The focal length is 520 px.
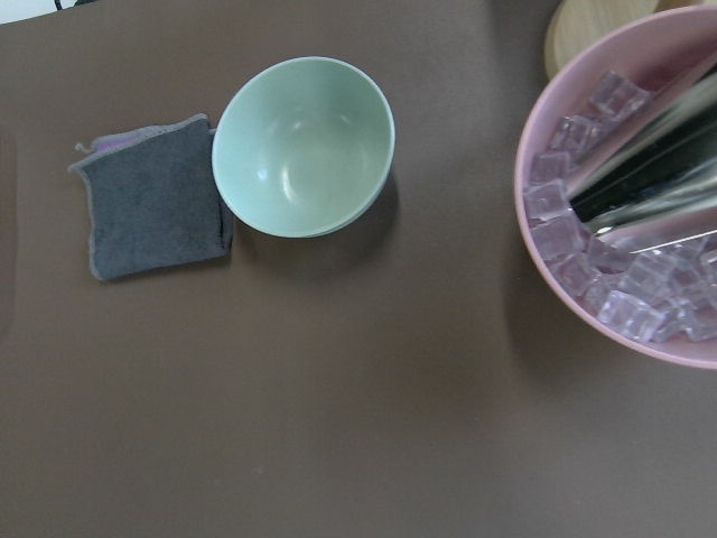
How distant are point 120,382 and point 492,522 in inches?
11.94

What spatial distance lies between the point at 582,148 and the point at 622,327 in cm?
10.9

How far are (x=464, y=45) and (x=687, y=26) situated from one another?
0.535ft

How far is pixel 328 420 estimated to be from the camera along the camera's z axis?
38.0cm

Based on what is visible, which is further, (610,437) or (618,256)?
(610,437)

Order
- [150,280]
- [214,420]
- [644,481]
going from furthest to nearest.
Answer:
1. [150,280]
2. [214,420]
3. [644,481]

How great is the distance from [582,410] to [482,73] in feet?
0.84

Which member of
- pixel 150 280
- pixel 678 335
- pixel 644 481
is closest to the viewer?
pixel 678 335

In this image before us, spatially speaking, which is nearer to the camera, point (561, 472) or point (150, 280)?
point (561, 472)

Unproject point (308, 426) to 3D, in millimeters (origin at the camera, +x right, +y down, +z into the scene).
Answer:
(-38, 118, 383)

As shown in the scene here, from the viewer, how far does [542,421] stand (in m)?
0.35

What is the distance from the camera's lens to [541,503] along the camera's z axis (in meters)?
0.34

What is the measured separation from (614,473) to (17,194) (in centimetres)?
53.7

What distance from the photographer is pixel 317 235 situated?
36.9 cm

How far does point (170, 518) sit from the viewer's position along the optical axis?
0.39 metres

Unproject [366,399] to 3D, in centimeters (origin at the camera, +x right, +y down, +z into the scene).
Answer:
(0.5, 9.6, 37.7)

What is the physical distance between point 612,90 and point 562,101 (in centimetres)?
3.2

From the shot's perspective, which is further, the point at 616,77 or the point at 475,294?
the point at 475,294

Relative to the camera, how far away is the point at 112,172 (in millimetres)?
451

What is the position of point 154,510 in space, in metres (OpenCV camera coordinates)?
(-0.158, 0.187, 0.398)

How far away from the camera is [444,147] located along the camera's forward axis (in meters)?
0.40

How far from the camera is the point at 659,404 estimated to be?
13.24 inches

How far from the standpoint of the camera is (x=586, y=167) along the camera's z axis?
1.019 ft
